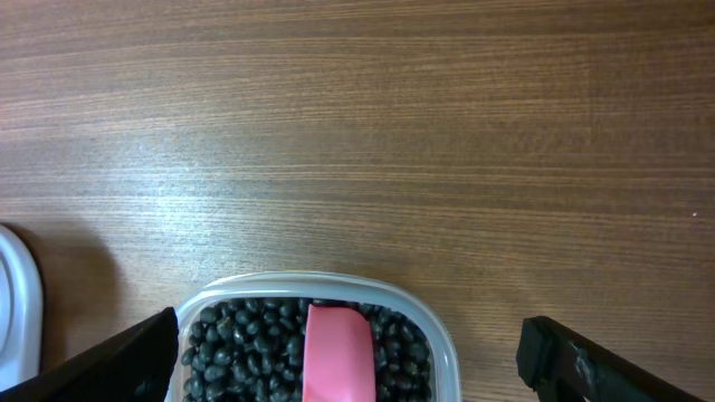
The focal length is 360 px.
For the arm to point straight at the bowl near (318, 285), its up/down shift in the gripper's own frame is 0.047 m down.
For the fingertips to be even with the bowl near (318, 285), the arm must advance 0.080 m.
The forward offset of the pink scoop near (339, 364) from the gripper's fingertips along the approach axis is 0.057 m.
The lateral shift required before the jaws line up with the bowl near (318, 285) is 0.018 m to the left.
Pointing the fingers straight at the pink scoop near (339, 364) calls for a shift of 0.008 m to the left and 0.077 m down.
